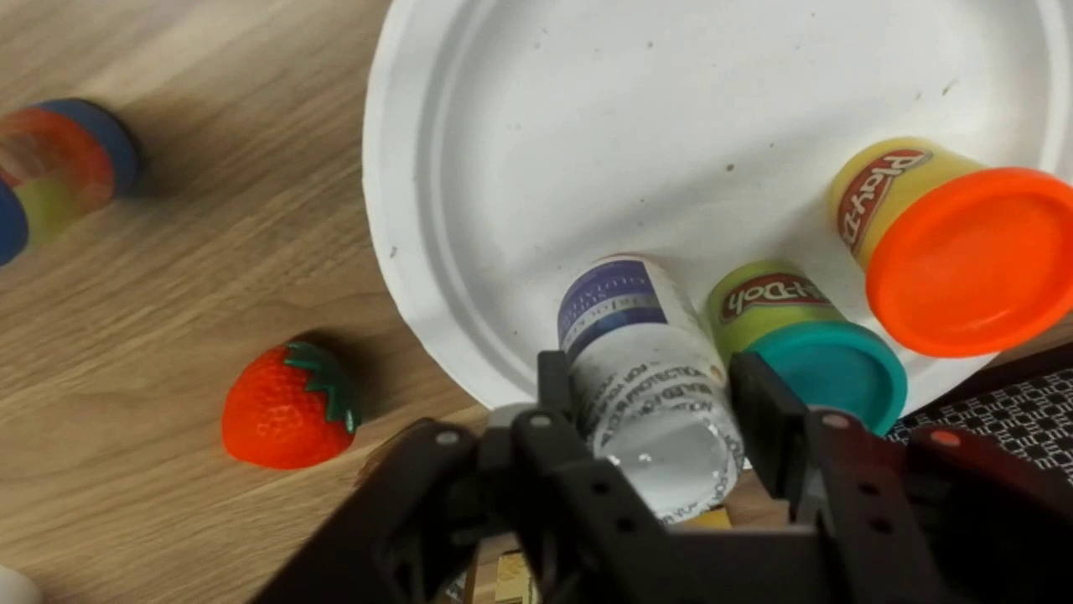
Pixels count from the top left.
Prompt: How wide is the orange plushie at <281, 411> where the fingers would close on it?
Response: The orange plushie at <281, 411>: about 4.8cm.

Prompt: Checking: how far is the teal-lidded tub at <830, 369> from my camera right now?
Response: Roughly 17.2cm.

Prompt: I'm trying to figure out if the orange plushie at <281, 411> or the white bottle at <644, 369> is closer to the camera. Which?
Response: That's the white bottle.

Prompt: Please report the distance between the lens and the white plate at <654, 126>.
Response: 18.9cm from the camera.

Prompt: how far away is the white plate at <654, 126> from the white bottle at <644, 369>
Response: approx 8.1cm

